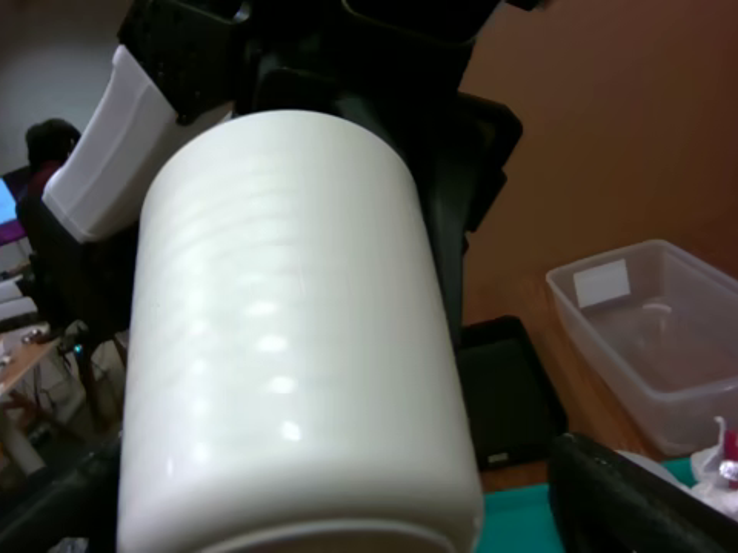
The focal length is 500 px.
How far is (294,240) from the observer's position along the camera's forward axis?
85 millimetres

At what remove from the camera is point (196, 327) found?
0.078 metres

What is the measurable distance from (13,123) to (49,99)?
1.182 feet

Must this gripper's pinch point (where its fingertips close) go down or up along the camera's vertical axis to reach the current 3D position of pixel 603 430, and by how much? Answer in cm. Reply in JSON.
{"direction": "down", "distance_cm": 15.3}

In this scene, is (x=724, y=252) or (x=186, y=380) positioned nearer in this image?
(x=186, y=380)

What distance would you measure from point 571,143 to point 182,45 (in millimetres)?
820

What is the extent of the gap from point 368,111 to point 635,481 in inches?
4.48

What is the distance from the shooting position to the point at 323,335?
75mm

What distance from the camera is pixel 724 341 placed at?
0.667 meters

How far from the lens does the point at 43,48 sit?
3.387 m

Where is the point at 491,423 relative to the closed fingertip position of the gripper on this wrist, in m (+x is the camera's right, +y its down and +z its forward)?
(0.169, 0.163, 0.585)

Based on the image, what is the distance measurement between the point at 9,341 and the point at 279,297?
7.323ft

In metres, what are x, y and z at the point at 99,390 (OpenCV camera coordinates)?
(-1.505, 0.639, 2.692)

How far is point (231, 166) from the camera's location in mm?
95

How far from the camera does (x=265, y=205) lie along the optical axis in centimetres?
8.9

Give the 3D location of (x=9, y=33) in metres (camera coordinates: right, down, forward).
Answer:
(-2.528, -1.717, 3.336)

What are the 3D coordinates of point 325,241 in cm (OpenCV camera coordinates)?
(-0.8, -0.6, 8.6)

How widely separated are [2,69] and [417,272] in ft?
14.812

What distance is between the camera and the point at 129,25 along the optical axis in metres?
0.249

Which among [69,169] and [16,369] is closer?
[69,169]

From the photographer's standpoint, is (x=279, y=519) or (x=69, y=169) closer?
(x=279, y=519)

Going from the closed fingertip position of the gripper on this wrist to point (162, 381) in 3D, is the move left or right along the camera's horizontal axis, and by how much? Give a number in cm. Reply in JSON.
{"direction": "left", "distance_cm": 2.7}

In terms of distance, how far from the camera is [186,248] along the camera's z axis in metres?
0.088

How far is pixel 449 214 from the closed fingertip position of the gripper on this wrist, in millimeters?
71

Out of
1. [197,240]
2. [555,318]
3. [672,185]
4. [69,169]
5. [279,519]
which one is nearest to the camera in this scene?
[279,519]

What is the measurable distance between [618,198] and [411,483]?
1.009m

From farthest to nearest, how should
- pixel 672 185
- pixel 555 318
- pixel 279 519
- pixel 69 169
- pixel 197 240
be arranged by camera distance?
pixel 672 185 > pixel 555 318 > pixel 69 169 > pixel 197 240 > pixel 279 519
